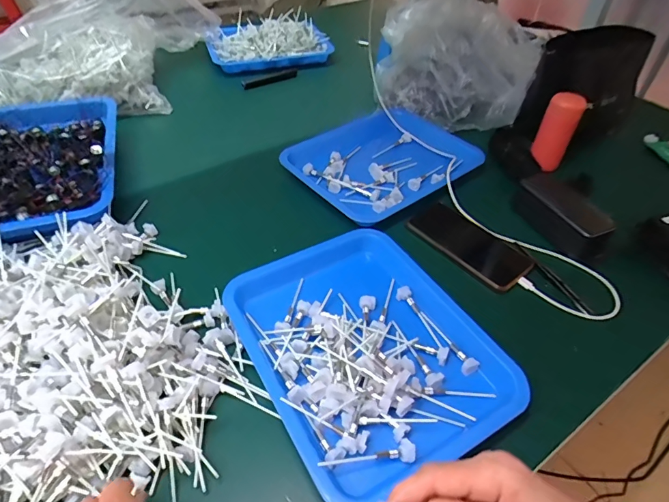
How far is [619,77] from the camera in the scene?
2.502 ft

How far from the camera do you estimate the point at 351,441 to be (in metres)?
0.374

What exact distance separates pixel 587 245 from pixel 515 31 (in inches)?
20.13

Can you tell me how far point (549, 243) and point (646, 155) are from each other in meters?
0.360

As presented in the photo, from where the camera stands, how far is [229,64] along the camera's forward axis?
0.977m

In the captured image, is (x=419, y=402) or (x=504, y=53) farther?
(x=504, y=53)

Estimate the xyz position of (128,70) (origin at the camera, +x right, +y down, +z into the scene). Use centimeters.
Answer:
(-39.5, -34.6, 81.7)

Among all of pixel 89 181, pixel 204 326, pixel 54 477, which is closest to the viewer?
pixel 54 477

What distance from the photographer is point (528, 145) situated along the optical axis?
77.8 cm

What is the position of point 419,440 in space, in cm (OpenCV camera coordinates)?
(7.8, 17.4, 39.2)

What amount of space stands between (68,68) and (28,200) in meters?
0.392

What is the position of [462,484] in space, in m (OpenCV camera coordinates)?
(0.074, 0.136, 0.247)

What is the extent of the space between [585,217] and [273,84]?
0.686 meters

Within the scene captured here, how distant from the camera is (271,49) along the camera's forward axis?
997 mm

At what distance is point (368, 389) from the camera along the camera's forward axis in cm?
40.1

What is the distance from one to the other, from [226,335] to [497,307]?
0.329m

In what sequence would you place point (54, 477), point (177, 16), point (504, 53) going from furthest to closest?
point (177, 16), point (504, 53), point (54, 477)

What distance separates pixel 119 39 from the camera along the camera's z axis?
0.821 metres

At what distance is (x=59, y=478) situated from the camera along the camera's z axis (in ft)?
1.076

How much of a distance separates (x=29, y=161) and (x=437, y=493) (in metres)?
0.678

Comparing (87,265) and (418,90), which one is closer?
(87,265)

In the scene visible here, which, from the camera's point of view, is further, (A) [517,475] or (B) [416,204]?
(B) [416,204]

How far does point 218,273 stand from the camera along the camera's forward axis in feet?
2.826
